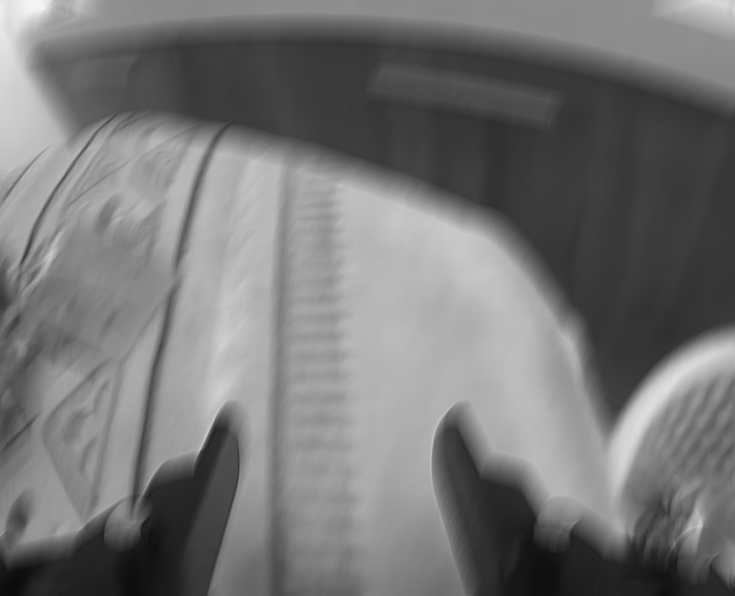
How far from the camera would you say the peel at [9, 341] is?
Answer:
Approx. 215 millimetres.
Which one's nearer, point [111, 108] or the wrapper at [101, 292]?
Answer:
The wrapper at [101, 292].
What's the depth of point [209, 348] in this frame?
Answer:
Approx. 221 millimetres.
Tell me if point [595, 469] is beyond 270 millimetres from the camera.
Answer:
No.
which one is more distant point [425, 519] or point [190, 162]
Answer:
Point [190, 162].
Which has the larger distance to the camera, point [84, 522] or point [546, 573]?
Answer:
Point [84, 522].
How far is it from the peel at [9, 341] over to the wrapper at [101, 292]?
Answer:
Approx. 61 millimetres.
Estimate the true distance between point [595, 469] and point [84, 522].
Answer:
Approx. 207 millimetres.
